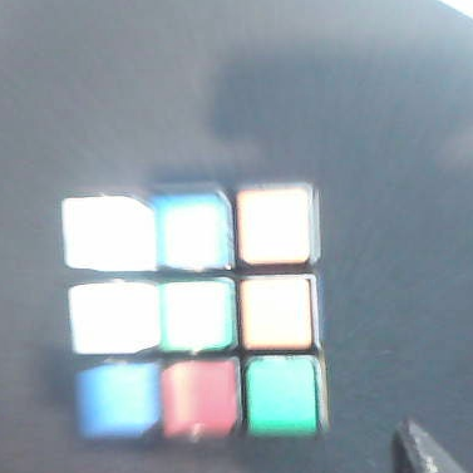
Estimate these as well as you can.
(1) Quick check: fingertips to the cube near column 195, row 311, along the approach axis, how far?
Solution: 4.4cm
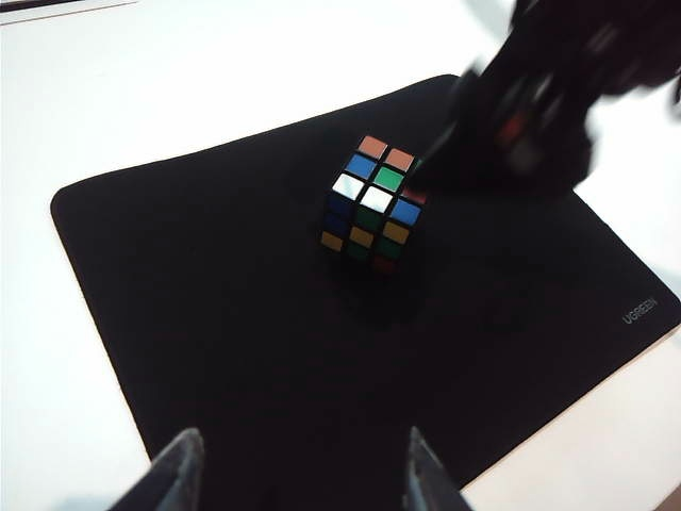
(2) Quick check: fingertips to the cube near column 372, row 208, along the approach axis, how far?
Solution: 20.0cm
